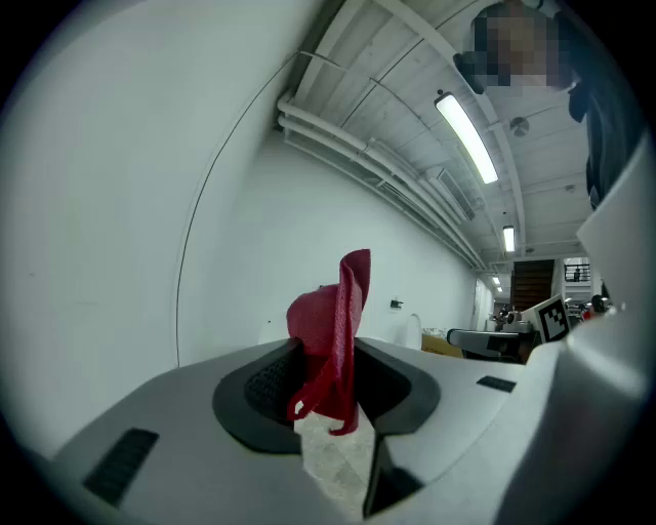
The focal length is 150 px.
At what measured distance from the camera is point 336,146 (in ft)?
4.544

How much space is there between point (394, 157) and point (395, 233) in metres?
0.966

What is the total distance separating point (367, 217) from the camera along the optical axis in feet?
5.990

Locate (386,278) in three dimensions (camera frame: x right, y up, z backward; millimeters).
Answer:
(776, -180, -1849)

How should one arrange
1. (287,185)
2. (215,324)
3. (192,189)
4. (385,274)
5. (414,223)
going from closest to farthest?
(192,189), (215,324), (287,185), (385,274), (414,223)

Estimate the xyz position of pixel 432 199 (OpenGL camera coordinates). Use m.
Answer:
(1.410, 0.849, -1.712)

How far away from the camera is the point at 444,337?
173.3cm

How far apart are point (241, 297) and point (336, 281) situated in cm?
91.9

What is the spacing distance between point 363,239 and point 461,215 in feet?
5.492

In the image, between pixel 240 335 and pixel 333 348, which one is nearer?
pixel 333 348

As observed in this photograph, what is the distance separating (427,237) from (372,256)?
1339 millimetres

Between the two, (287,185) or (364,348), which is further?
(287,185)

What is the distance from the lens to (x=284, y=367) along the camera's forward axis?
8.1 cm

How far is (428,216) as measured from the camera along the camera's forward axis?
6.968ft

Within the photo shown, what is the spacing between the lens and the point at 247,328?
1.217 m

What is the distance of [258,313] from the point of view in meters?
1.269

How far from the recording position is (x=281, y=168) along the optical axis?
1.456m
